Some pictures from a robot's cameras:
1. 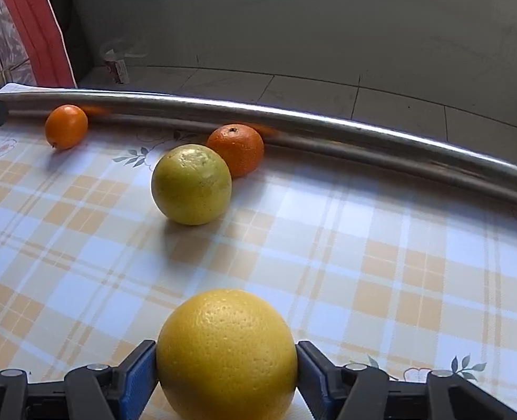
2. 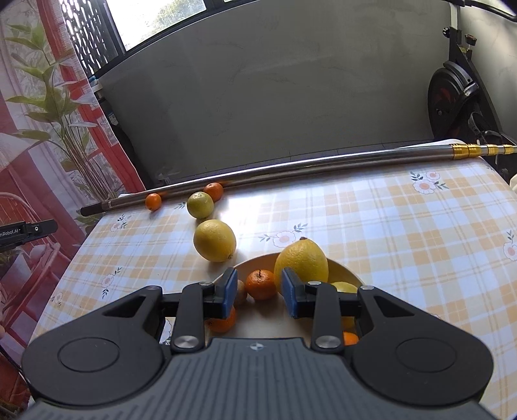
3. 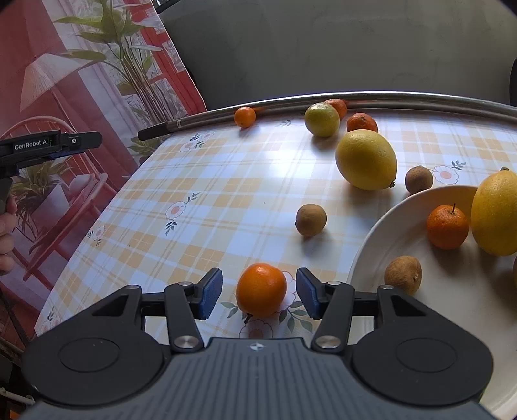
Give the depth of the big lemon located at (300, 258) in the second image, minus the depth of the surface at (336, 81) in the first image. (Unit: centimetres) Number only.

-107.5

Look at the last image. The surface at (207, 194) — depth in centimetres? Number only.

30.1

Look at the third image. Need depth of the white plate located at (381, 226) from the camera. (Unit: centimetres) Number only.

15.8

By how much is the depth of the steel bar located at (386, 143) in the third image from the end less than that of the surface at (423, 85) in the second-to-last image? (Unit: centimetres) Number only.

75.0

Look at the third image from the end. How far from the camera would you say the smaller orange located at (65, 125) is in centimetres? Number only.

28.7

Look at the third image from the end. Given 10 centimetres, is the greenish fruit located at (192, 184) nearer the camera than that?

no

